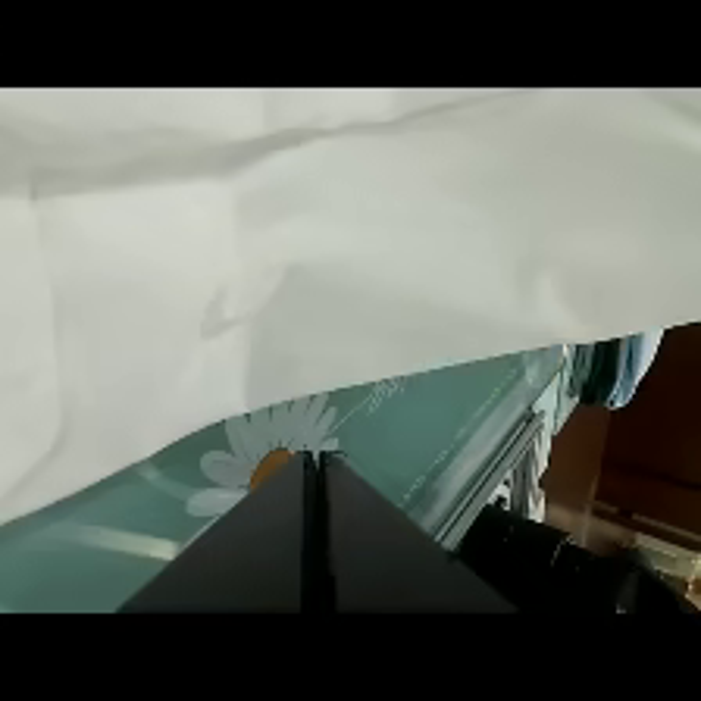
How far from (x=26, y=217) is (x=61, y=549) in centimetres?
12.0

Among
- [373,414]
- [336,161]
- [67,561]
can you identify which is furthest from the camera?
[373,414]

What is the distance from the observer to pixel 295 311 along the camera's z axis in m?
0.35

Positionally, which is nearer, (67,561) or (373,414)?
(67,561)

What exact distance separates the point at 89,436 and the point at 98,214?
0.257ft

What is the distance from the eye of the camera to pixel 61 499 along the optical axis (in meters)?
0.26

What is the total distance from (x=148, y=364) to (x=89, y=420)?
0.103ft

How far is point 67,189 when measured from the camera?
0.23 meters

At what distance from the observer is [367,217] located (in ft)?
1.25

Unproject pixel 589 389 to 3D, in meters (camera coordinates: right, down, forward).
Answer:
(0.339, 0.035, 0.968)

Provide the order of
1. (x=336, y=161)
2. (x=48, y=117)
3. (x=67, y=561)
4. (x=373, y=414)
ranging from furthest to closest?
(x=373, y=414)
(x=336, y=161)
(x=67, y=561)
(x=48, y=117)

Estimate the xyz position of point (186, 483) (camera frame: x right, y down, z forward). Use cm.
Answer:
(-6.0, 5.2, 32.0)

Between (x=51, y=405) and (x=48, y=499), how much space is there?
35mm

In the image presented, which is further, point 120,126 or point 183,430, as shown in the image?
point 183,430

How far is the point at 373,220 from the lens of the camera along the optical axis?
385 millimetres

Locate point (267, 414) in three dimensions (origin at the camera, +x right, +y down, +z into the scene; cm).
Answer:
(-2.8, 2.5, 35.8)

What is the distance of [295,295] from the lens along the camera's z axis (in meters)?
0.35

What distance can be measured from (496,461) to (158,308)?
0.48 metres

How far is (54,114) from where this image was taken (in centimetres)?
22.3

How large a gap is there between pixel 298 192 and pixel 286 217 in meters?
0.01

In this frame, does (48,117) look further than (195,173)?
No

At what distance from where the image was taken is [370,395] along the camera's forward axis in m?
0.44

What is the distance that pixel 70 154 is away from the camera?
23.1cm
